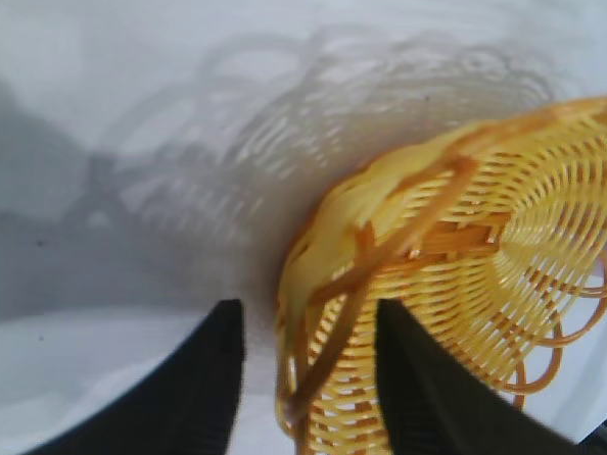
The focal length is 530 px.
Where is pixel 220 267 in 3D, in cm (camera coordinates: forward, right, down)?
(15.8, -2.5, 1.2)

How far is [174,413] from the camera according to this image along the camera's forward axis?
0.247ft

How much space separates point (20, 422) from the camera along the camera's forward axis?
140mm

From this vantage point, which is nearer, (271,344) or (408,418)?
(408,418)

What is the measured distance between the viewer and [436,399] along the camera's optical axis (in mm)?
80

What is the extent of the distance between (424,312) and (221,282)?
0.246ft

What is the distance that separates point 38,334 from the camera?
0.437 ft

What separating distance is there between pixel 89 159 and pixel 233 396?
64mm

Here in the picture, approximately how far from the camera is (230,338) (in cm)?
10.4

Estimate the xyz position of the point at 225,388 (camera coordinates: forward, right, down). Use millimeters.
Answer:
(101, -15, 31)

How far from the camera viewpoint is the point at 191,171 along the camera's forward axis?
0.462 ft

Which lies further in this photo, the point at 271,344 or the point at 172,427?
the point at 271,344

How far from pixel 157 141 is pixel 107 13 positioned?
0.101ft

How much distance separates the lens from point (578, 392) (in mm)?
339

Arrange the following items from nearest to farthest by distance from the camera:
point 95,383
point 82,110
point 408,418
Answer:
point 408,418 < point 82,110 < point 95,383

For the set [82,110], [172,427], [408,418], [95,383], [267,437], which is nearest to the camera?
[172,427]

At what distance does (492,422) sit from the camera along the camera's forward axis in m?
0.072

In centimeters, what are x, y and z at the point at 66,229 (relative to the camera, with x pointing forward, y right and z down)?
(12.8, -5.7, 0.0)

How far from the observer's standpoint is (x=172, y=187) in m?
0.139

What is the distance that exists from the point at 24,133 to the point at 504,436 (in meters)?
0.108

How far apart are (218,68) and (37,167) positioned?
4.9cm

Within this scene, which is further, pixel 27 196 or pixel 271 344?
pixel 271 344

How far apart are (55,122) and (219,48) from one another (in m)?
0.043
